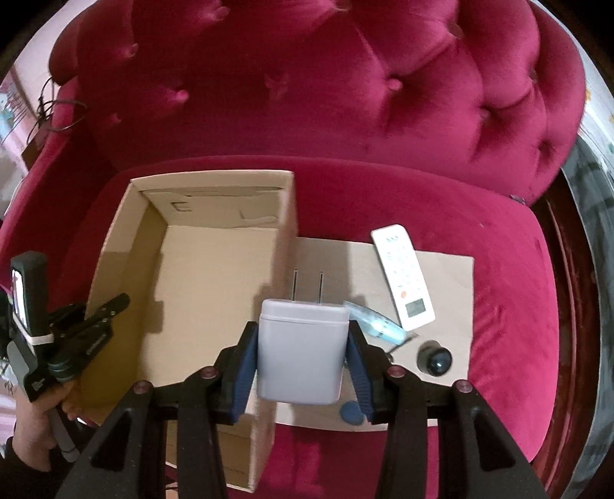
Tell me the distance between the surface at (323, 75) and the surface at (146, 210). Report lengths in cm. No need to be exact. Spell it out.
=> Thirty-one centimetres
Checking: how far is the surface at (455, 353) from my camera right now in cm? No need to be exact. Spell it out.
=> Twenty-five centimetres
The surface at (146, 210) and the surface at (326, 352): which of them is farther from the lens?
=> The surface at (146, 210)
Which object, the surface at (416, 296) or the surface at (317, 136), has more distance to the camera?
=> The surface at (317, 136)
The surface at (283, 259) or the surface at (323, 75), which one's closer?
=> The surface at (283, 259)
